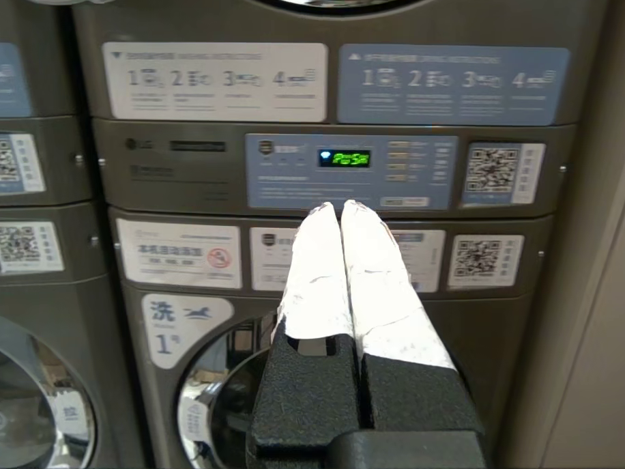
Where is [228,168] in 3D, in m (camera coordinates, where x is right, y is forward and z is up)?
(-0.118, 0.608, 0.091)

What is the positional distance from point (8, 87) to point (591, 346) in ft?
3.149

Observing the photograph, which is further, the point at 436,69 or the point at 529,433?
the point at 529,433

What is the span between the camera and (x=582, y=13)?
539 mm

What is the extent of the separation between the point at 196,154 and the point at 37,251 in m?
0.324

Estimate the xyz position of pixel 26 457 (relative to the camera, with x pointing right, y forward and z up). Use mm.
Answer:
(-580, 875, -453)

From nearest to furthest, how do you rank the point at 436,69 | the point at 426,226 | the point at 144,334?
the point at 436,69
the point at 426,226
the point at 144,334

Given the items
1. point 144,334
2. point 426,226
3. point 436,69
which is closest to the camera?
point 436,69

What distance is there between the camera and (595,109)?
0.634 m

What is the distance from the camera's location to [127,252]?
2.238 ft

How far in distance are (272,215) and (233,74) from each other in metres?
0.195

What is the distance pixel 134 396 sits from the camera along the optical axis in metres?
0.867

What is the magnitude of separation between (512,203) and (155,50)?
524 millimetres

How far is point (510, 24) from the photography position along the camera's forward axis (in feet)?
1.765

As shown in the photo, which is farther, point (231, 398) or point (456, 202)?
point (231, 398)

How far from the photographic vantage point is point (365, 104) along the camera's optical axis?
0.569m

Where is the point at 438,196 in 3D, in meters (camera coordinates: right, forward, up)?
(0.173, 0.624, 0.053)

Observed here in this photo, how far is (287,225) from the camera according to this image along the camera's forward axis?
2.097 feet

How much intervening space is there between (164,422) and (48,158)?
1.693 ft

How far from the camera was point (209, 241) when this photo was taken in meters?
0.657

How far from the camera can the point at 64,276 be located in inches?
28.11

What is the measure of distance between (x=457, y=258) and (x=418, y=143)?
189 mm
